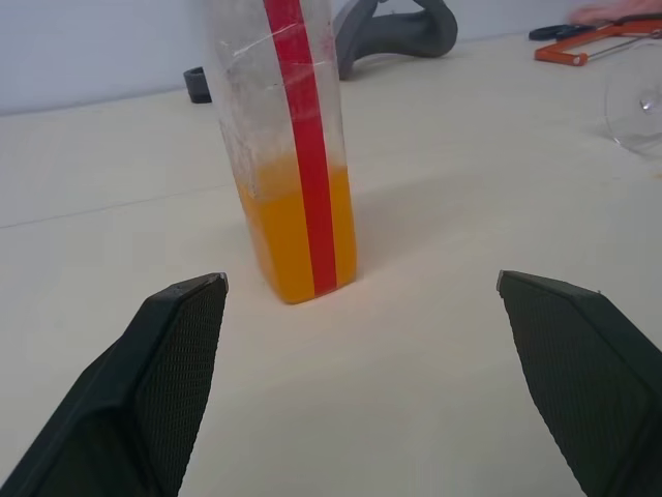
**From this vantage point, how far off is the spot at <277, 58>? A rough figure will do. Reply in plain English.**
Seen from the camera, the spot at <277, 58> lies at a depth of 15 cm.

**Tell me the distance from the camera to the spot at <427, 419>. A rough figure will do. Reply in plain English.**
Relative to the camera, the spot at <427, 419> sits at a depth of 14 cm.

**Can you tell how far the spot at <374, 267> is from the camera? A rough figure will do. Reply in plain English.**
Seen from the camera, the spot at <374, 267> lies at a depth of 22 cm.

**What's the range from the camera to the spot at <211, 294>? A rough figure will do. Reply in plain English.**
From where the picture was taken, the spot at <211, 294> is about 9 cm away.

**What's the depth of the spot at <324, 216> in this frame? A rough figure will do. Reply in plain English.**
From the lens, the spot at <324, 216> is about 18 cm away.

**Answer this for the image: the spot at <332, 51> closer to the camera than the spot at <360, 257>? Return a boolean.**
True

